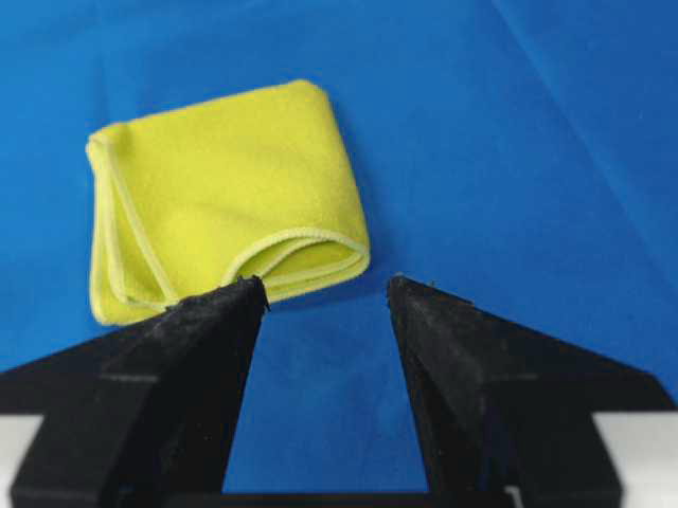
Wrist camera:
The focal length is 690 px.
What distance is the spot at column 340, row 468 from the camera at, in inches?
12.1
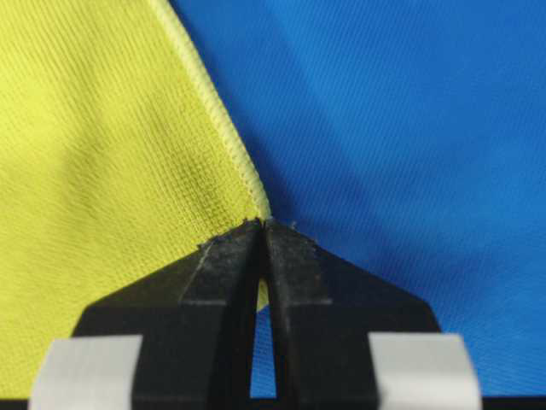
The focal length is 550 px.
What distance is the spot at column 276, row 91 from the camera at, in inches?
6.9
